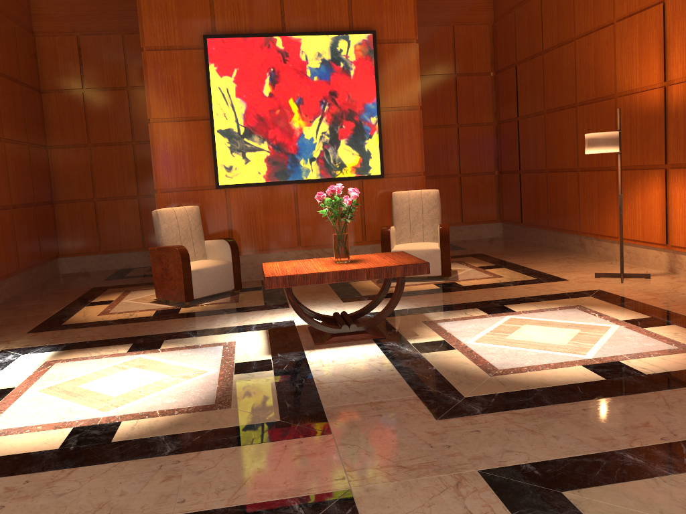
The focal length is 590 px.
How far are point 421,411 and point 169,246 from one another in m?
3.73

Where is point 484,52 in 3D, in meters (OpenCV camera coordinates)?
(2.27, -2.91, 9.55)

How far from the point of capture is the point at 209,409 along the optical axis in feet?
10.3

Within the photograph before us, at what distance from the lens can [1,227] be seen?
682 cm

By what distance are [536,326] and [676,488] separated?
7.36 ft

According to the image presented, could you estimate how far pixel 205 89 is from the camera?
268 inches

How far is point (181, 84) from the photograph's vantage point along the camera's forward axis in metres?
6.77

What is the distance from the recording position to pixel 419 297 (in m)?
5.59

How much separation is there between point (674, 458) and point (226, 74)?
5.83 metres

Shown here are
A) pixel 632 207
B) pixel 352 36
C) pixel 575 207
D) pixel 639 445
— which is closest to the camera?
pixel 639 445

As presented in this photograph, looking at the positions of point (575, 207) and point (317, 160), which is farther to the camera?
point (575, 207)

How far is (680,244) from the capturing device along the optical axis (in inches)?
226

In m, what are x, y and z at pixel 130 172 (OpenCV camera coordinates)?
(-3.16, -0.91, 8.85)

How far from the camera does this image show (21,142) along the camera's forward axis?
25.3 ft

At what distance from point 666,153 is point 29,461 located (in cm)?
589

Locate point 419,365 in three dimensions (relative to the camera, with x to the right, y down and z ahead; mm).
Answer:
(467, 809, 3642)

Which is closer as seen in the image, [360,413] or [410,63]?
[360,413]

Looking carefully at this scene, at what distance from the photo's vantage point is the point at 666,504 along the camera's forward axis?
2.02m

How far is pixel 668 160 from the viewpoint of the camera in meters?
5.81

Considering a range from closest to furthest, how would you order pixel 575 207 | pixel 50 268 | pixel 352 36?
pixel 352 36
pixel 575 207
pixel 50 268

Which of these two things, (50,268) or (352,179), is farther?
(50,268)

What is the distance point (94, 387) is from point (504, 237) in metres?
7.45

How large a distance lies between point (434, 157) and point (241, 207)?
382 cm
